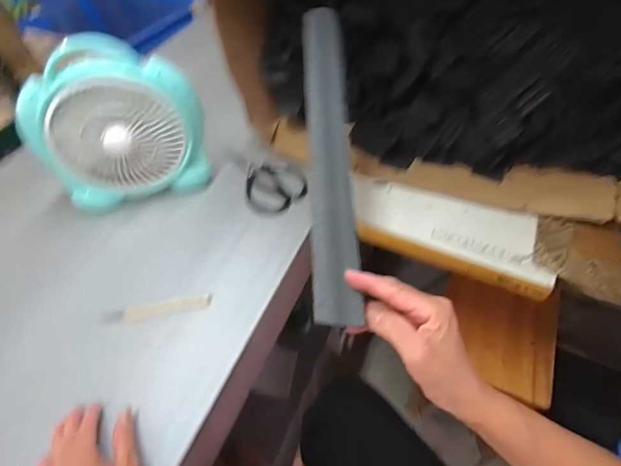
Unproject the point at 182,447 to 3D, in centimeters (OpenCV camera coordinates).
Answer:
(-14.0, 23.4, 46.4)

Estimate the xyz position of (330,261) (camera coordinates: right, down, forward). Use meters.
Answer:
(0.020, 0.027, 0.393)

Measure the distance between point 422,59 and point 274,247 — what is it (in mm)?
354

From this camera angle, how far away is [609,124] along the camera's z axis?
536 mm

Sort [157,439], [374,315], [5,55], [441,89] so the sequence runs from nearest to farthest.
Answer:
[374,315] < [157,439] < [441,89] < [5,55]

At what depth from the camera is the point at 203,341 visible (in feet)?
1.751

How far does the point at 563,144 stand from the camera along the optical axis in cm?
57.9

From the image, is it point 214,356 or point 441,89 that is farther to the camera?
point 441,89

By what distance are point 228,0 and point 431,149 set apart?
38.7 cm

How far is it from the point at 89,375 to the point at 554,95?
699 mm

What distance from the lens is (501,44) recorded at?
505 millimetres

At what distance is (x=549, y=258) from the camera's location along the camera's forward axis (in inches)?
21.88

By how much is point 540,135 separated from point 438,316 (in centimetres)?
38.6

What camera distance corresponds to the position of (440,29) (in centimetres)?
52.8

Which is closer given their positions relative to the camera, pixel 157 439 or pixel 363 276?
pixel 363 276

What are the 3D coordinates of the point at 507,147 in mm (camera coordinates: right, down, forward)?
(306, -133, 597)

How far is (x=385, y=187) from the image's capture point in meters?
0.655

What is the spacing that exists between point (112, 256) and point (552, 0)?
0.697 m

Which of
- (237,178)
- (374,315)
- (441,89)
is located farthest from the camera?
(237,178)

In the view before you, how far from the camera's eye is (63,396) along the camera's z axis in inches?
19.69

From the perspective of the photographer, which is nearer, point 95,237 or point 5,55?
point 95,237

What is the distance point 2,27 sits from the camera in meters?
0.780

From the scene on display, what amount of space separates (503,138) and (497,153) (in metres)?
0.037
